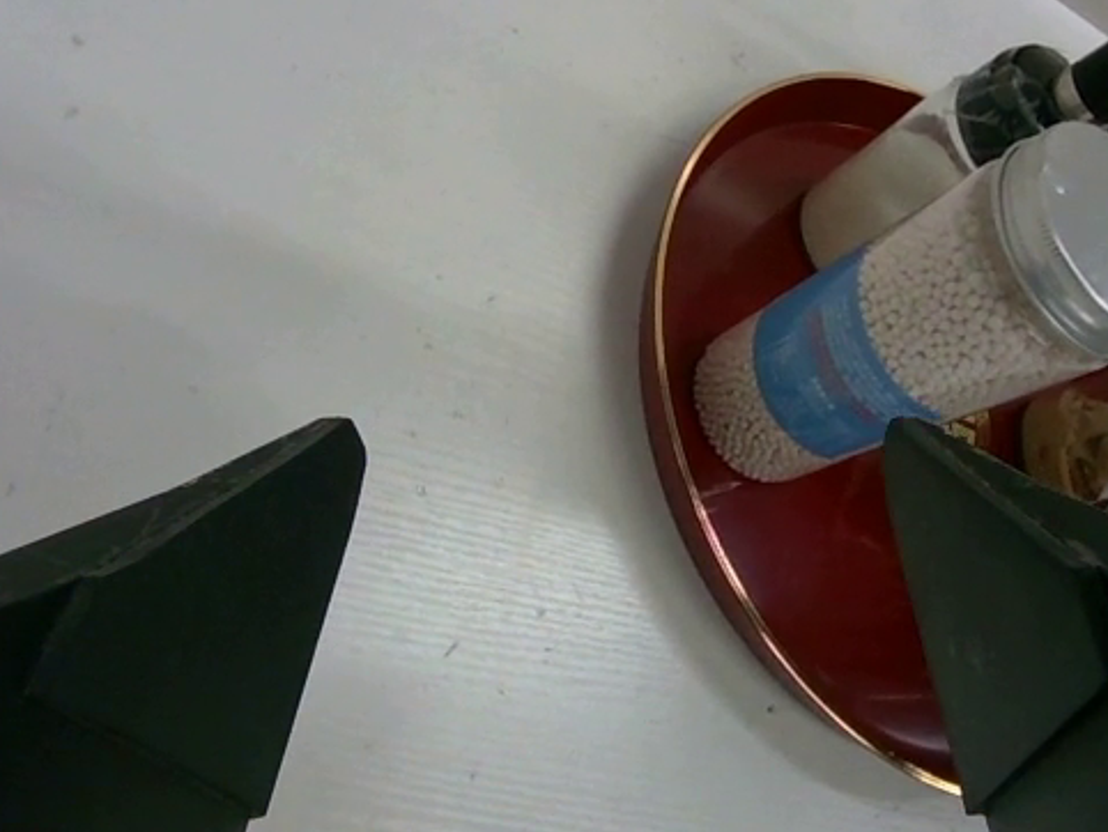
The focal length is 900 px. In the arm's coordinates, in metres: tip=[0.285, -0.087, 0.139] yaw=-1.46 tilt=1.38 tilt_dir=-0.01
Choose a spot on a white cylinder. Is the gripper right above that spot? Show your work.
White cylinder: pixel (918, 327)
Going straight down, the gripper lands at: (389, 579)
Offset right in the image ≈ 0.098 m
Offset up in the image ≈ 0.055 m
Image right, in the arm's axes = (cos(yaw), sin(yaw)) = (cos(-1.46), sin(-1.46)) = (0.111, -0.994)
Image up, in the arm's axes = (-sin(yaw), cos(yaw)) = (0.994, 0.111)
Move = offset right × image right + offset up × image up = 0.098 × (0.111, -0.994) + 0.055 × (0.994, 0.111) = (0.066, -0.091) m
Target = tip + move = (0.285, -0.087) + (0.066, -0.091) = (0.351, -0.178) m
Distance to move = √(0.066² + (-0.091)²) = 0.112 m
Lined up (within 0.02 m)? 0.112 ≥ 0.02, so no
